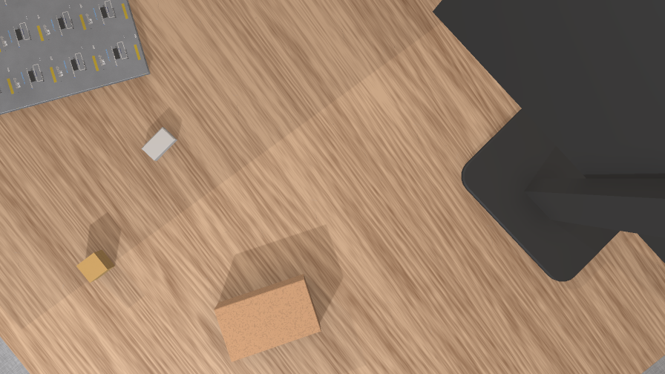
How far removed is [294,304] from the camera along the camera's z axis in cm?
65.0

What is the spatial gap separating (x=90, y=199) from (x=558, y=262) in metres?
0.637

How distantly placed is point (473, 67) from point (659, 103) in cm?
33.2

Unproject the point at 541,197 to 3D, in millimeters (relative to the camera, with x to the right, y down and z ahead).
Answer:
(273, 14, 666)

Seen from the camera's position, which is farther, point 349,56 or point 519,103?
point 349,56

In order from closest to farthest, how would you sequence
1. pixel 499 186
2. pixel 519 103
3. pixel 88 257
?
pixel 519 103 → pixel 88 257 → pixel 499 186

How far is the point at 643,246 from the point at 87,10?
0.821 metres

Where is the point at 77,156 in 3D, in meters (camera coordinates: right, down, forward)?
(-0.332, -0.039, 0.664)

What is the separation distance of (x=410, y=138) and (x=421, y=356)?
11.84 inches

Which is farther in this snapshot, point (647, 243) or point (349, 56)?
point (349, 56)

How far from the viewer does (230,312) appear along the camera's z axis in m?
0.644

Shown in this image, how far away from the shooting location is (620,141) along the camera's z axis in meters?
0.472

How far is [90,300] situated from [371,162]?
413 millimetres

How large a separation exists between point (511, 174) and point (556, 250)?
123mm

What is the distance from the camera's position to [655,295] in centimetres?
72.7

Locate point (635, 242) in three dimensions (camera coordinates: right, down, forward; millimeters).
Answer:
(430, 79, 723)

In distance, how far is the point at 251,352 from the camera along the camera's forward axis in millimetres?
647

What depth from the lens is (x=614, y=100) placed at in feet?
1.416

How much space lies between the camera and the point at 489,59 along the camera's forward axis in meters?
0.550

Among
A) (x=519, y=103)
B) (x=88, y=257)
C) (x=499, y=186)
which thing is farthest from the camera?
(x=499, y=186)

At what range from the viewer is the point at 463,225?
27.72 inches

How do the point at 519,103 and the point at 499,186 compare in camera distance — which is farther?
the point at 499,186

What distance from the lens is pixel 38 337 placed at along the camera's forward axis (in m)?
0.664
